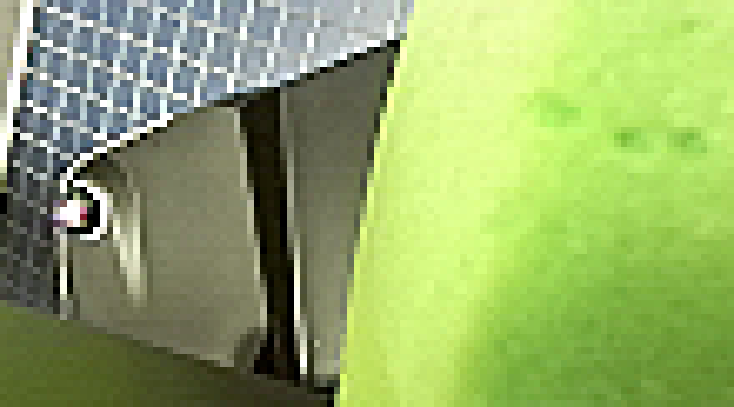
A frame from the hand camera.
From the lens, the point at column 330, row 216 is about 46.1 centimeters away.
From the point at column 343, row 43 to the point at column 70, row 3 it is 49.0 centimeters.
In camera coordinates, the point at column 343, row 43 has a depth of 72.7 centimeters.
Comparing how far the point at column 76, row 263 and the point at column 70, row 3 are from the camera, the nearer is the point at column 76, row 263.
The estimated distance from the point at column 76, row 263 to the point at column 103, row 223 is 5.6 centimeters.
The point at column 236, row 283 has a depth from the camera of 46.1 centimeters.
